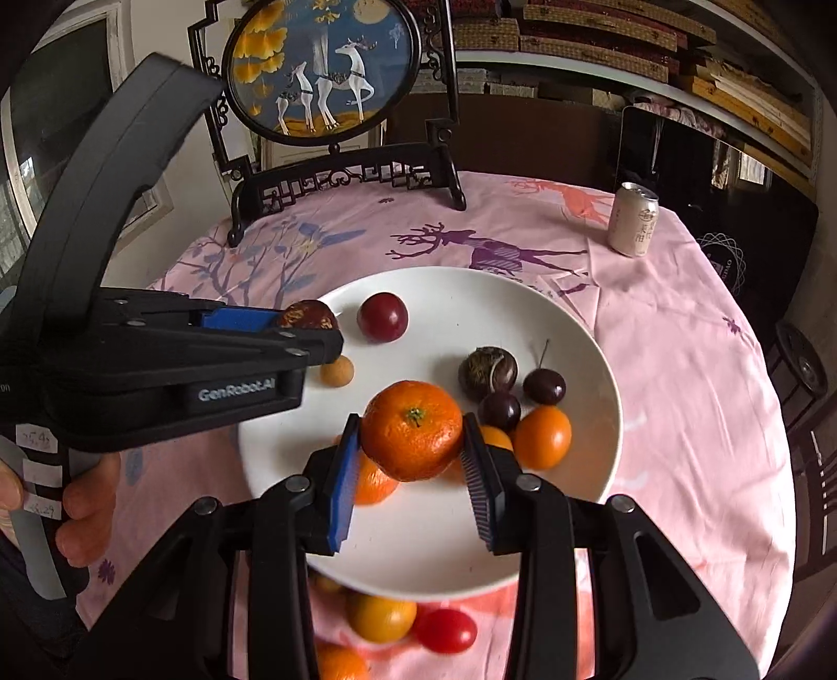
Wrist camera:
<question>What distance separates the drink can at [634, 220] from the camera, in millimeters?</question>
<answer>312 mm</answer>
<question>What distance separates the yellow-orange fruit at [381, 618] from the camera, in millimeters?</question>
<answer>111 mm</answer>
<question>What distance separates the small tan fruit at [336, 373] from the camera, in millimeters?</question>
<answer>224 mm</answer>
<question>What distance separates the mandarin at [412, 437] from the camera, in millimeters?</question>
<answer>103 mm</answer>
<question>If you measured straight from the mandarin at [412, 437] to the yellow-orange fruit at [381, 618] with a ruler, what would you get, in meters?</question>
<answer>0.102 m</answer>
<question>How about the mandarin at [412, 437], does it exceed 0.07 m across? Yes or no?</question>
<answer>no</answer>
